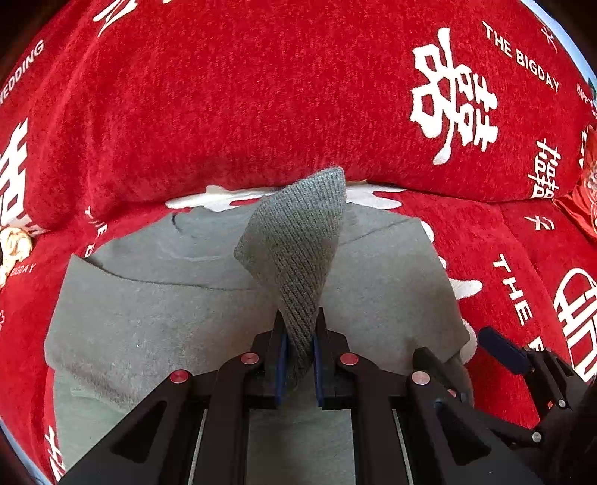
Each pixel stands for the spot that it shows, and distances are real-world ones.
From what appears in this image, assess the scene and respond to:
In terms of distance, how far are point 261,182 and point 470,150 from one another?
30.2 cm

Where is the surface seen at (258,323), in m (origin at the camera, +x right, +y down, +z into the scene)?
(-0.033, 0.055, 0.176)

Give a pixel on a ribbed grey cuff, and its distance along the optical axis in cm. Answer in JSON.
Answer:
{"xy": [295, 246], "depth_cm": 10.5}

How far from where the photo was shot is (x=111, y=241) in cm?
24.5

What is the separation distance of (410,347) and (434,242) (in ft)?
0.475

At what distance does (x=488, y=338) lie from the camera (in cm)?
12.8

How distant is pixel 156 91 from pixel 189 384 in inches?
10.88

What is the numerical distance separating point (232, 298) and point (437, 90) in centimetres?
33.4

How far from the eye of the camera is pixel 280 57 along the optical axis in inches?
6.81

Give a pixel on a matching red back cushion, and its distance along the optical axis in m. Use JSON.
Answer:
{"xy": [243, 93], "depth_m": 0.189}

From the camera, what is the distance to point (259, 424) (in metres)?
0.124

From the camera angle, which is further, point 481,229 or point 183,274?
point 481,229

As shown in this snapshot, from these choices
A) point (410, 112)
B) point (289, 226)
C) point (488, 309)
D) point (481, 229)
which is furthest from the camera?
point (481, 229)

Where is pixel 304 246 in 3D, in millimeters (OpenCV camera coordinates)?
(2, -4, 105)

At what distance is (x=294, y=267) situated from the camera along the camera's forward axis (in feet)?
0.339

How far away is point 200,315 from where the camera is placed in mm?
181

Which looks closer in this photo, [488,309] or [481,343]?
[481,343]

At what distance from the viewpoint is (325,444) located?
0.115 metres

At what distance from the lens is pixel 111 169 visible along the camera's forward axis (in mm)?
210
